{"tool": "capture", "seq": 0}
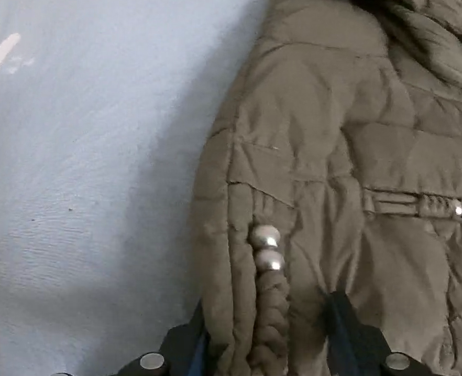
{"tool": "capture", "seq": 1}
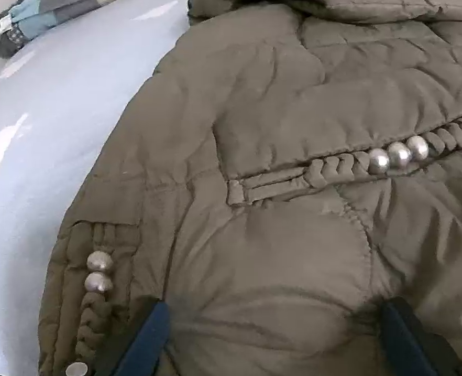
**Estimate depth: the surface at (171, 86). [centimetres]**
about 17 centimeters

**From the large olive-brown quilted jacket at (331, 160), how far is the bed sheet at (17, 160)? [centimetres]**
about 27 centimeters

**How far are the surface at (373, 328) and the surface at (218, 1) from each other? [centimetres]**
about 26 centimeters

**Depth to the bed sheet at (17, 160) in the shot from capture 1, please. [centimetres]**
about 24 centimeters

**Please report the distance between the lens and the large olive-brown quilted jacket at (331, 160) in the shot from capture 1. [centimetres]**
about 12 centimeters

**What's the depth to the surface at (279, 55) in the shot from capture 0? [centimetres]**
about 17 centimeters

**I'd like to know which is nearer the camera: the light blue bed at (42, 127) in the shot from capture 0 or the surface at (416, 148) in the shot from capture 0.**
the surface at (416, 148) in the shot from capture 0

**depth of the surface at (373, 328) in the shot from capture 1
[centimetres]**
about 9 centimeters

